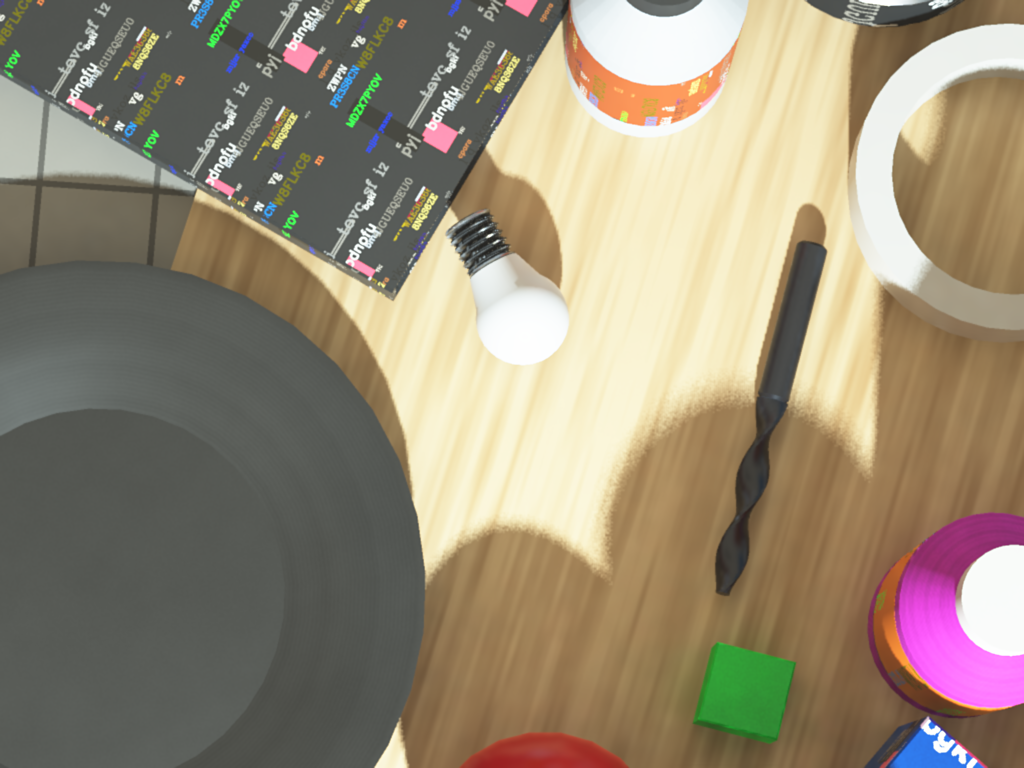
Q1. What's the camera's distance to the bulb at <508, 294>?
A. 0.508m
B. 0.995m
A1. B

Q2. Let me know the depth of the point at <229, 159>.
A. 0.716m
B. 1.013m
C. 1.433m
D. 2.026m
A2. B

Q3. please estimate depth for the point at <200, 479>
A. 1.009m
B. 0.522m
C. 1.951m
A3. A

